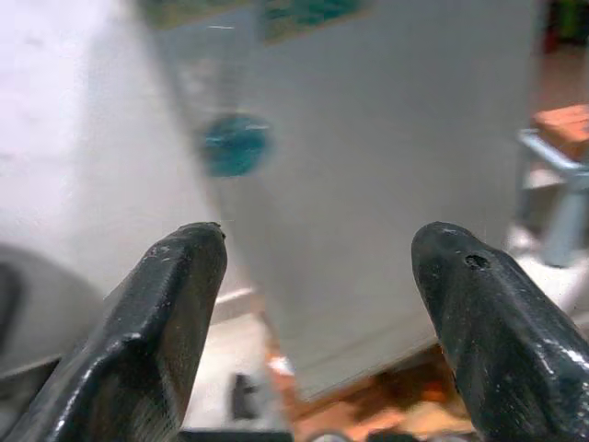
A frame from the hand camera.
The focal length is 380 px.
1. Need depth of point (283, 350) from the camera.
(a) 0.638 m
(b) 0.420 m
a
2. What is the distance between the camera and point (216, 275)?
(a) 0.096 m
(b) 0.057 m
a
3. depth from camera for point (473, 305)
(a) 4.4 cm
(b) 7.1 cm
b
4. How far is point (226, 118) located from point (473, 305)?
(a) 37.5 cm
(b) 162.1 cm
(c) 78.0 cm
a
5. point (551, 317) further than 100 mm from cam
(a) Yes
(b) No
b
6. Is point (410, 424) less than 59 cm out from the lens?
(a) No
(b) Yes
a
